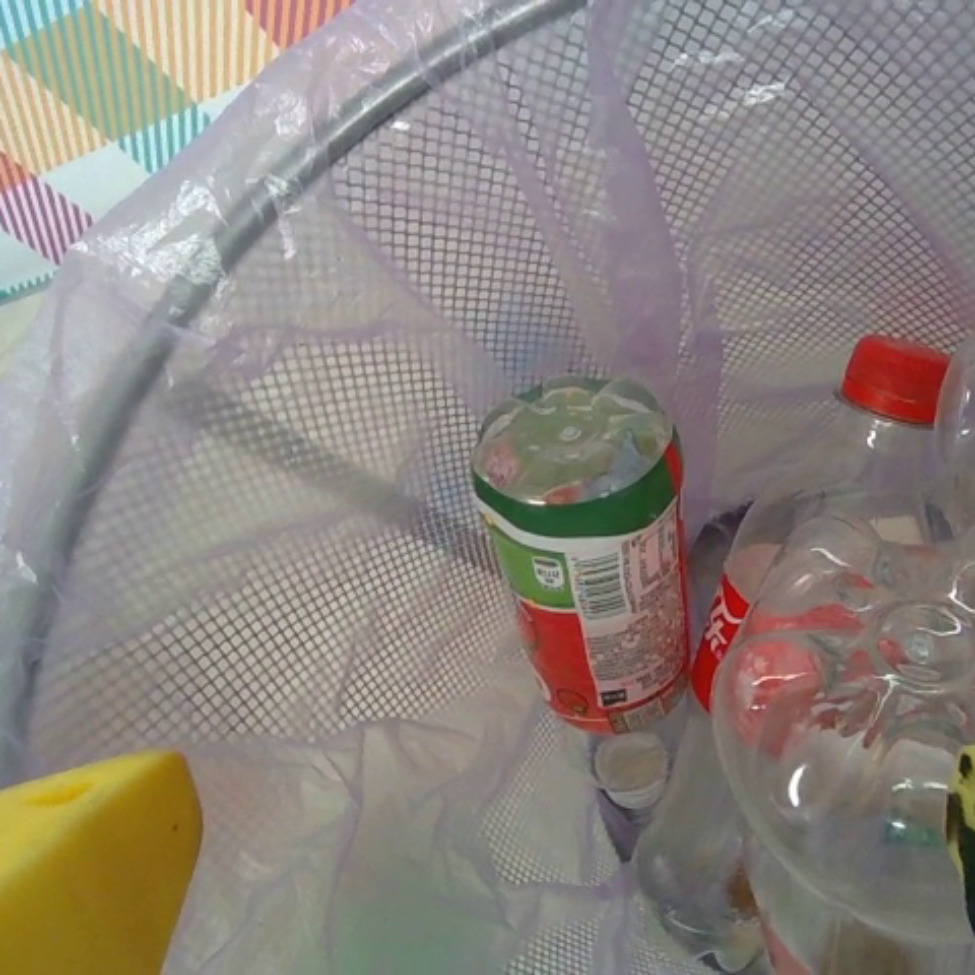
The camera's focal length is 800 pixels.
(1) Width of the green-and-red labelled bottle at (577,476) please. Tell me briefly.
Solution: The width of the green-and-red labelled bottle at (577,476) is 0.054m.
(2) Work out which of the green-and-red labelled bottle at (577,476) and the red label at (732,608) is closer to the camera. Use a full sentence.
Solution: Comparing how far the green-and-red labelled bottle at (577,476) and the red label at (732,608) are from the camera, the nearer is the green-and-red labelled bottle.
(3) The red label at (732,608) from the green-and-red labelled bottle at (577,476), distance? Use a full sentence.
Solution: The direct distance between the red label at (732,608) and the green-and-red labelled bottle at (577,476) works out to 0.076m.
